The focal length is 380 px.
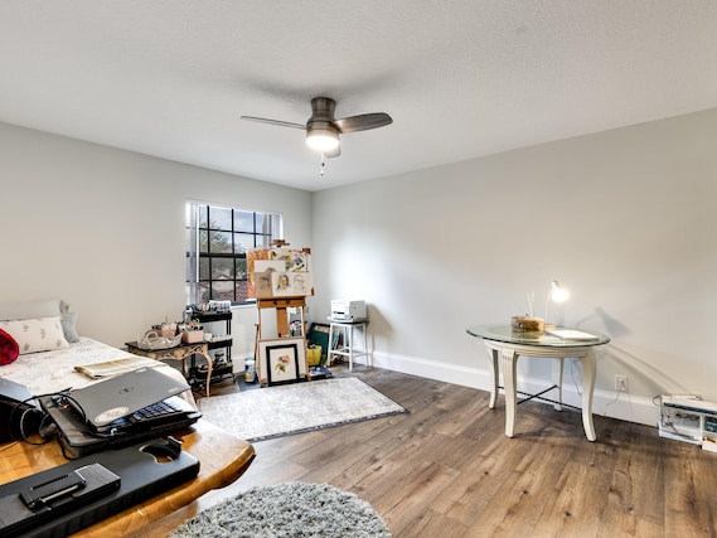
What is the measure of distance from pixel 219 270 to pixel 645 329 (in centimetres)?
431

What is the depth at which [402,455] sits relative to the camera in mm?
2547

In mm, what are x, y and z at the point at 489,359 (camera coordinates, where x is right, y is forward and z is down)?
(1288, 3715, 892)

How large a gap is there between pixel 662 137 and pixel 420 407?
2934 mm

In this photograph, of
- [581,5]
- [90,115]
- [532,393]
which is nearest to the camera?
[581,5]

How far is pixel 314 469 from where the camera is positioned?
2351mm

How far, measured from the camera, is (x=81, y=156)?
3.47 meters

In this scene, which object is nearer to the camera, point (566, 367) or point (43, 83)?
point (43, 83)

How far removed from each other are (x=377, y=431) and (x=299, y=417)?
0.68m

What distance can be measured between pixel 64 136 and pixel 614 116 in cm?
456

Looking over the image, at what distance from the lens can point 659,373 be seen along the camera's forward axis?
2933mm

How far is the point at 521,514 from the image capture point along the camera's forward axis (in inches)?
76.4

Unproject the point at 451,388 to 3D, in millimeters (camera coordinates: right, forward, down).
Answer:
(963, 3909, 1236)

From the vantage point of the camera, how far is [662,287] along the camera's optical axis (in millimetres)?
2931

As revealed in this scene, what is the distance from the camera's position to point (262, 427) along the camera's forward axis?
2956 mm

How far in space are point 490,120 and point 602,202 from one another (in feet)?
3.97

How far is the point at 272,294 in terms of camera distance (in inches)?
163

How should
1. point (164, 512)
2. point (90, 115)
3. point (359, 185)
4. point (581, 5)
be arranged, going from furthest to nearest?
point (359, 185), point (90, 115), point (581, 5), point (164, 512)

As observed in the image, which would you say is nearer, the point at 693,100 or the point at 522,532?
the point at 522,532

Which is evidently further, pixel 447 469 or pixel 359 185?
pixel 359 185

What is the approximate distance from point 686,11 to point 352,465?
9.68 ft

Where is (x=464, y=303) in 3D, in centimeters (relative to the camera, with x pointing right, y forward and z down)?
(113, 402, 36)

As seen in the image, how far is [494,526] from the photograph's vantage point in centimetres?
186
